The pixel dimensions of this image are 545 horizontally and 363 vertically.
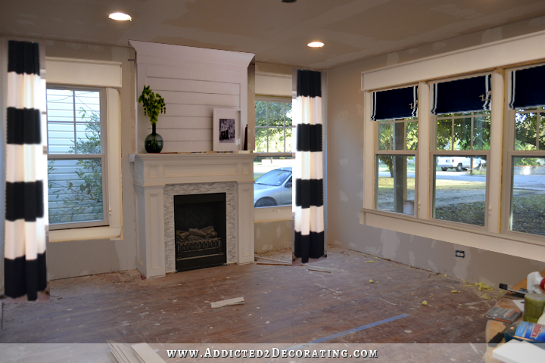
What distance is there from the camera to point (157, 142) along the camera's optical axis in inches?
178

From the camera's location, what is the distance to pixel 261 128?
18.0 ft

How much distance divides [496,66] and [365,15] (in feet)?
4.57

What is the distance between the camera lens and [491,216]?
157 inches

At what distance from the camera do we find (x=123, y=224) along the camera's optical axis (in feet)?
15.3

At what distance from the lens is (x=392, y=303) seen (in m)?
3.65

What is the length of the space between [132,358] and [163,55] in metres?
3.31

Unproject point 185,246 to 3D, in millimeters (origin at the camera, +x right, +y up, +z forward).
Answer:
(-1018, -762, 4805)

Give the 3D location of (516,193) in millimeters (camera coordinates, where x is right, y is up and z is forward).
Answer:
(2294, -110, 3877)

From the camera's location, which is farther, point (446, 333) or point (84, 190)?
point (84, 190)

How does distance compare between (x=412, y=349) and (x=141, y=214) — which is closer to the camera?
(x=412, y=349)

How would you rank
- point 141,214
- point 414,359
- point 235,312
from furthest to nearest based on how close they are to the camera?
point 141,214
point 235,312
point 414,359

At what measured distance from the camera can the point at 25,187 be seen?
3990 mm

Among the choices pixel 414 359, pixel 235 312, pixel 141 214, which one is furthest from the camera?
pixel 141 214

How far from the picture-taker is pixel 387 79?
16.0ft

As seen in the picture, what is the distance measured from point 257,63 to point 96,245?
292 centimetres

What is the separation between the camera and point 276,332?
123 inches

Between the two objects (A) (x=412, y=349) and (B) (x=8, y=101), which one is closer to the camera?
(A) (x=412, y=349)

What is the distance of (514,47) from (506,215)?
1542 mm

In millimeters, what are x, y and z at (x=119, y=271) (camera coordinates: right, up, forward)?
(-1721, -1012, 4656)

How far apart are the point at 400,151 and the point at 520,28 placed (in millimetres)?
1738

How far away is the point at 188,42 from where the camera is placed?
4277mm

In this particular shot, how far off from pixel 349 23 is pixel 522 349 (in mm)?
2988
